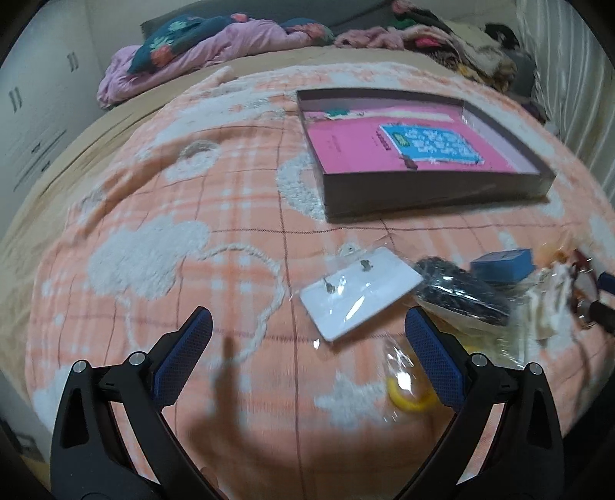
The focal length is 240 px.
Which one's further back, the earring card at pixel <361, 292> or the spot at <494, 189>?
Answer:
Looks like the spot at <494, 189>.
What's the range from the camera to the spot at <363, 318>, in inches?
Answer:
4.6 inches from the camera.
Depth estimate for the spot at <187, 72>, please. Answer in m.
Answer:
Close to 0.945 metres.
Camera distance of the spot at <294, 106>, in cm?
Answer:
It's roughly 31.7 centimetres from the lens.
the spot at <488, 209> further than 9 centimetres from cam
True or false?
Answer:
True
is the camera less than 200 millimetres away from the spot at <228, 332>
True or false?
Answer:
True
